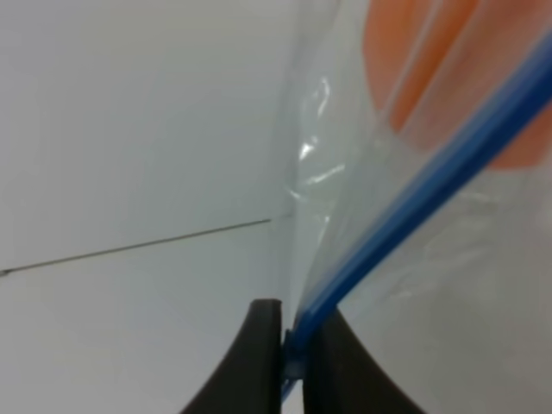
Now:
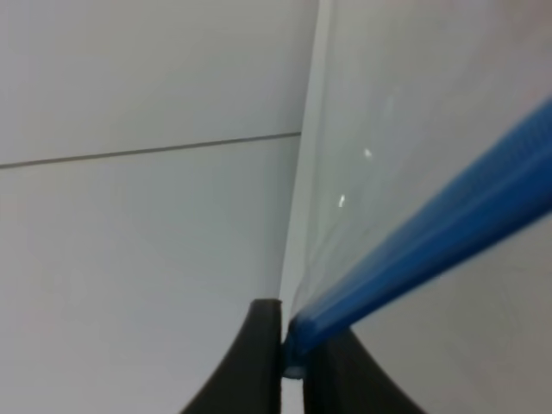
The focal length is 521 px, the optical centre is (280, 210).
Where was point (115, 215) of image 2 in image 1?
[134, 307]
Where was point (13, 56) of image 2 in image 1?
[46, 181]
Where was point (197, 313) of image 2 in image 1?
hidden
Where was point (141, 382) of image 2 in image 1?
out of view
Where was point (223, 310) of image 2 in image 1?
hidden
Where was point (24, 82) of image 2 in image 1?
[56, 201]
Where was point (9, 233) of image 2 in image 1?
[45, 327]
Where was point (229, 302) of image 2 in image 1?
hidden
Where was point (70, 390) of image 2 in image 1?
out of view
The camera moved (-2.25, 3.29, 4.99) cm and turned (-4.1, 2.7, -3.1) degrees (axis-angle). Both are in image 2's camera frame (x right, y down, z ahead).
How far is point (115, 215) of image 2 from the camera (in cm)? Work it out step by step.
In image 1: (134, 307)
Lens distortion: small
With the camera's turn undone = (134, 307) rotated by (4.1, -2.7, 3.1) degrees = (105, 261)
Parallax in y = 261 - 215 = 46 px
Pixels from centre = 261 - 210 = 51 px
Depth = (focal length × move down - pixels from centre × move ahead) / parallax = (521 × 3.29 - 51 × 4.99) / 46 = (1714.09 - 254.49) / 46 = 1459.6 / 46 = 31.7 cm
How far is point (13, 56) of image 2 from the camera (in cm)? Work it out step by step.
In image 1: (46, 181)
Lens distortion: small
With the camera's turn undone = (46, 181) rotated by (4.1, -2.7, 3.1) degrees = (17, 129)
Parallax in y = 129 - 56 = 73 px
Pixels from centre = 129 - 210 = -81 px
Depth = (focal length × move down - pixels from centre × move ahead) / parallax = (521 × 3.29 - (-81) × 4.99) / 73 = (1714.09 - (-404.19)) / 73 = 2118.28 / 73 = 29.0 cm
